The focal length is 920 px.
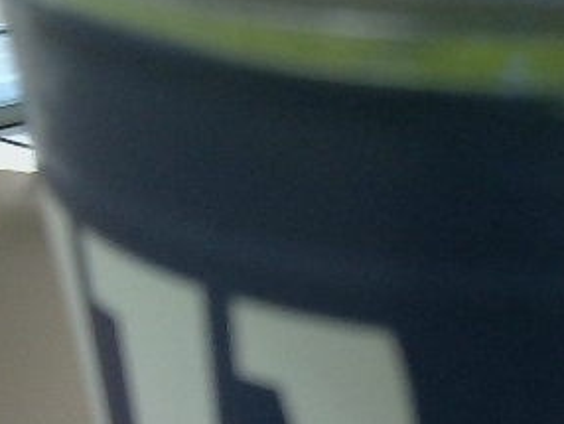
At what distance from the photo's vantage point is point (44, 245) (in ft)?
1.49

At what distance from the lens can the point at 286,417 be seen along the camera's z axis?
0.428 feet

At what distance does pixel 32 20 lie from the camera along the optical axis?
20.3 cm

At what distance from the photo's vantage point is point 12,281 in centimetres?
42.5

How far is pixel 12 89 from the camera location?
859 mm
